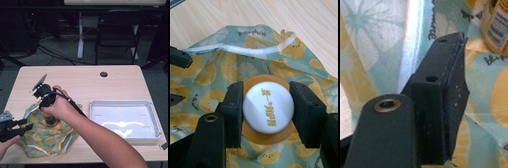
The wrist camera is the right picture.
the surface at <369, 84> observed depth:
0.124 meters
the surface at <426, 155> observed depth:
0.086 meters
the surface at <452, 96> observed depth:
0.086 meters
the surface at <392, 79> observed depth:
0.115 meters
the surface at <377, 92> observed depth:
0.121 meters
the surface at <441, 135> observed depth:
0.083 meters
